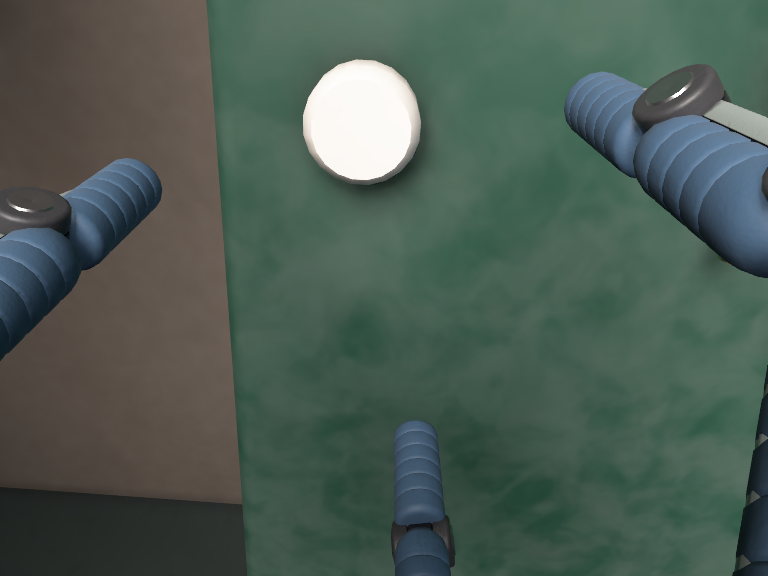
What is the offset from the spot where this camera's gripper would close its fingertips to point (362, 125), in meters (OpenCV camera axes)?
(-0.007, -0.056, 0.052)

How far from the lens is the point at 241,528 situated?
4.915ft

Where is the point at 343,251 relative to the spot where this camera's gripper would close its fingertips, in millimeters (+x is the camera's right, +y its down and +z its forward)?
(-18, -10, 104)

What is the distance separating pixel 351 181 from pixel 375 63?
0.047 m

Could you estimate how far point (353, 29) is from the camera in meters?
0.220

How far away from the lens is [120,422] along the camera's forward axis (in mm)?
1409

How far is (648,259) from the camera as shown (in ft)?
0.884

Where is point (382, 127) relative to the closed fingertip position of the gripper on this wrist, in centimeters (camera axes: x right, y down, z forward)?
(0.1, -5.5, 5.3)

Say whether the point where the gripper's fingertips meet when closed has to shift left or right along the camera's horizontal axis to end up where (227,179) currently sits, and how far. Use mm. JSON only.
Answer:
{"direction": "left", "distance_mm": 70}

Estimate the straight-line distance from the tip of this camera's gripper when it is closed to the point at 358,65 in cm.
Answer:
9.1

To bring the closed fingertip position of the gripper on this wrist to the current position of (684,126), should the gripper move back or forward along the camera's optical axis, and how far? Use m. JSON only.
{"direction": "back", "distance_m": 0.073}

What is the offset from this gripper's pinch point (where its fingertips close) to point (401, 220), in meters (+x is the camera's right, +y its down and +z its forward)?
(0.010, -0.024, 0.095)

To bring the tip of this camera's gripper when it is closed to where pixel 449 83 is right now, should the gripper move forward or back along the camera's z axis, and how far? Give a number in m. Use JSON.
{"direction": "forward", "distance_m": 0.063}

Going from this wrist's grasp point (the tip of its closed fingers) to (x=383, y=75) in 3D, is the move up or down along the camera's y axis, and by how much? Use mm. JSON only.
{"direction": "up", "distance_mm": 73}

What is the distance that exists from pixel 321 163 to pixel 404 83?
1.81 inches

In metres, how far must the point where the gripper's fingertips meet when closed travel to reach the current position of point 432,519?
0.080

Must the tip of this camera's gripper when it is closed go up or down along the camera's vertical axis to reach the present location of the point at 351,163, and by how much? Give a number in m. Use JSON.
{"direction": "up", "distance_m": 0.043}

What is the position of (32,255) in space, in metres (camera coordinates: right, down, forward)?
(-0.066, -0.006, 0.104)

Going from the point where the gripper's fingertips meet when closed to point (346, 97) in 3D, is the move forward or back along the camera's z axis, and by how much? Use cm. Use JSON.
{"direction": "forward", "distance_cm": 4.7}

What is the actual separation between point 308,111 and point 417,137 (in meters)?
0.045
